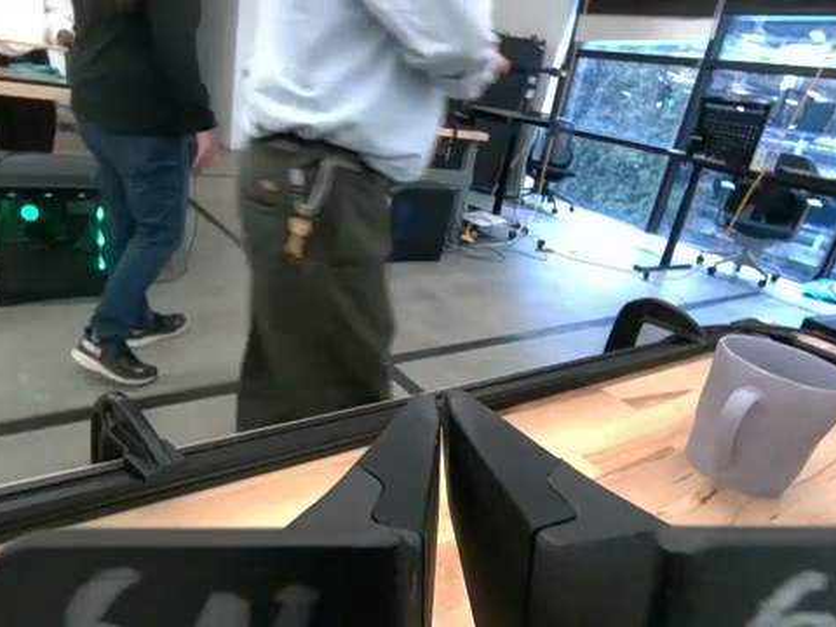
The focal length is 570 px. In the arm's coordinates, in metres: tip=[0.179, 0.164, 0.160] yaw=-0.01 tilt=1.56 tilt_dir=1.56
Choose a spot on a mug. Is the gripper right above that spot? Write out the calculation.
Mug: pixel (775, 394)
Spot straight below the gripper: below the image
Offset right in the image ≈ 0.284 m
Offset up in the image ≈ 0.257 m
Image right, in the arm's axes = (cos(yaw), sin(yaw)) = (cos(-0.01), sin(-0.01)) = (1.000, -0.010)
Image up, in the arm's axes = (-sin(yaw), cos(yaw)) = (0.010, 1.000)
Move = offset right × image right + offset up × image up = 0.284 × (1.000, -0.010) + 0.257 × (0.010, 1.000) = (0.287, 0.254) m
Target = tip + move = (0.179, 0.164) + (0.287, 0.254) = (0.466, 0.418) m
Length of the move = √(0.287² + 0.254²) = 0.383 m
Lined up (within 0.02 m)? 0.383 ≥ 0.02, so no
